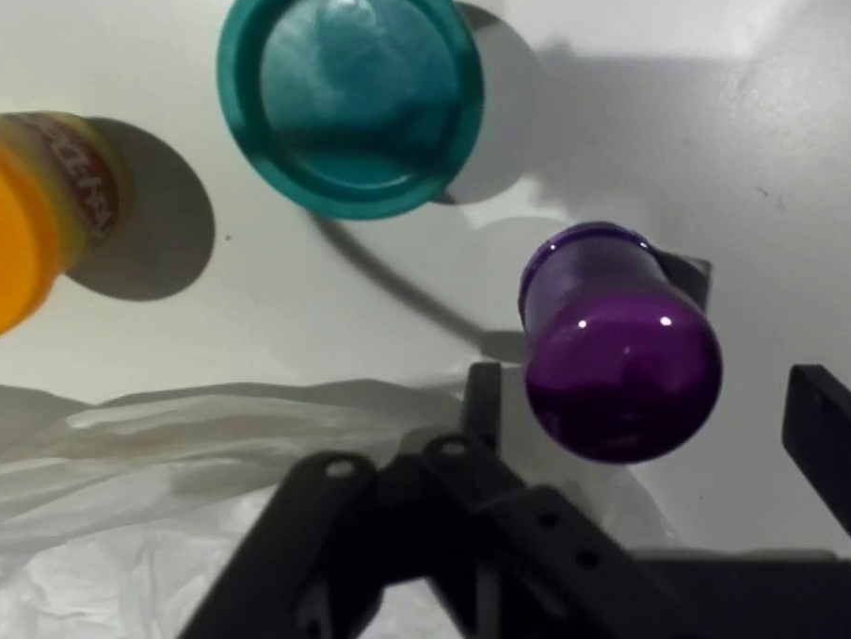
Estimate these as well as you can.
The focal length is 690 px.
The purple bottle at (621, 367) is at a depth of 0.149 m.
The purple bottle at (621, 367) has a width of 0.041 m.
